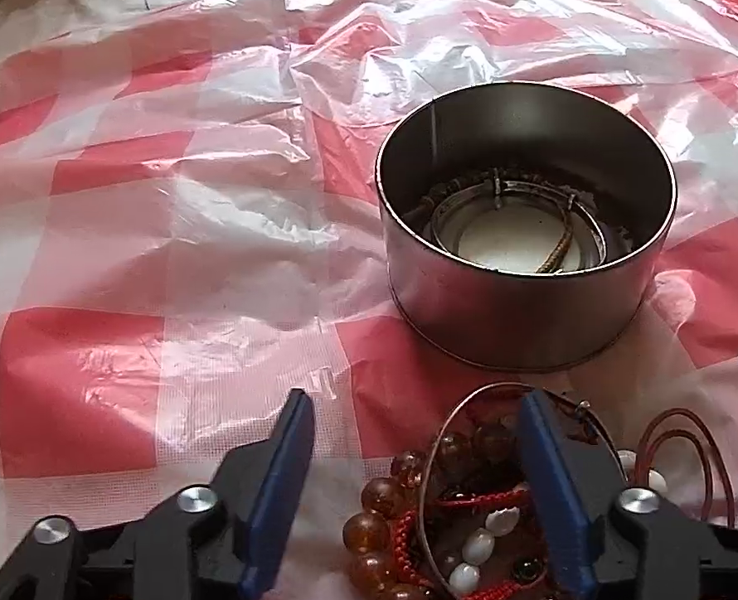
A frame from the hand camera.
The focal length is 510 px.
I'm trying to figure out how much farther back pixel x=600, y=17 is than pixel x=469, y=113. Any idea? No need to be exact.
11 cm
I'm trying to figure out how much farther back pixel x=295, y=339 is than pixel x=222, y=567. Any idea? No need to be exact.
10 cm
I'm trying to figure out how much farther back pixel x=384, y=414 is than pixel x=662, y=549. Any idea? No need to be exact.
9 cm
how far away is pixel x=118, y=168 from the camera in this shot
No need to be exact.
18 cm
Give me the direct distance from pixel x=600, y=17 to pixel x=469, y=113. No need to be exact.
21 cm
